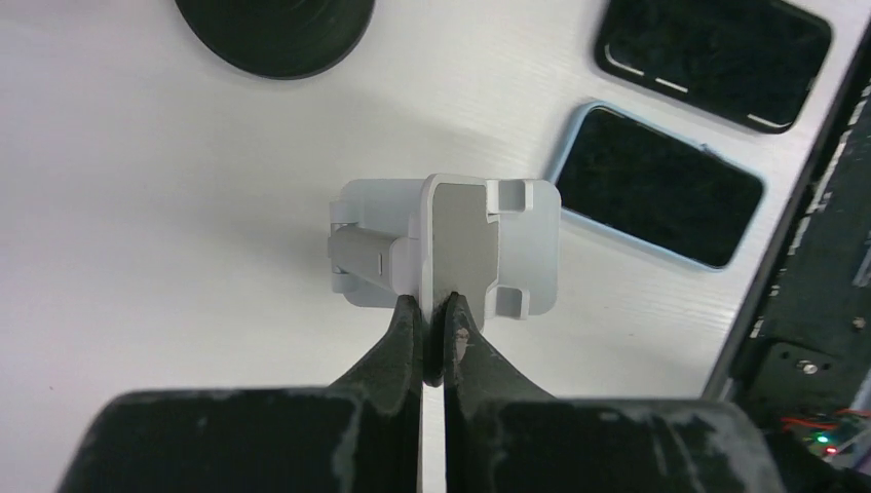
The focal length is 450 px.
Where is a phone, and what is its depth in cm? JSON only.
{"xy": [648, 185], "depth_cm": 29.5}
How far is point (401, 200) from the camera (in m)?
0.184
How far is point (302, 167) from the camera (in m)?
0.277
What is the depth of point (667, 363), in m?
0.341
